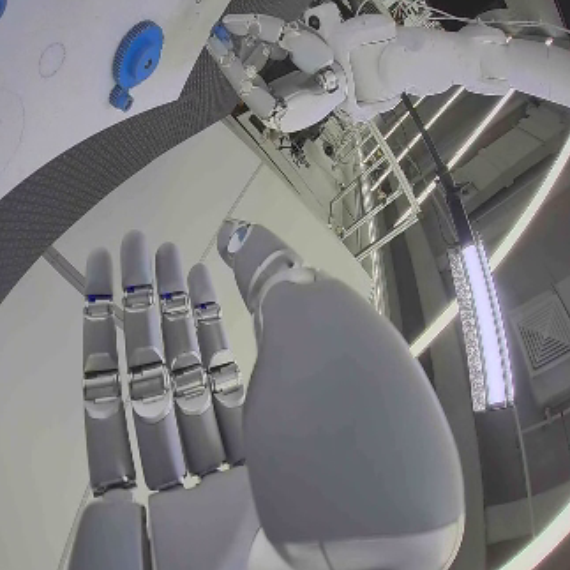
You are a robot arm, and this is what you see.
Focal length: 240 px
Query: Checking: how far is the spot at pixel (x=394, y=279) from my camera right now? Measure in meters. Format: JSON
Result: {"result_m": 2.717}
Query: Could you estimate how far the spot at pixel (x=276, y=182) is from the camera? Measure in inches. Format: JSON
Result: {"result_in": 46.5}
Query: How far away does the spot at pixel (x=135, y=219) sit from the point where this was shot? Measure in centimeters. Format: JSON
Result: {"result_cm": 86.4}
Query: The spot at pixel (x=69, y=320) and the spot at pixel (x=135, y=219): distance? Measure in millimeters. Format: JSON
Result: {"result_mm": 419}
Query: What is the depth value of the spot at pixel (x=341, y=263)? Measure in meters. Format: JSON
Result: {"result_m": 1.314}
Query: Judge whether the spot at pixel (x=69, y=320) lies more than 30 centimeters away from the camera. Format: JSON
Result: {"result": true}
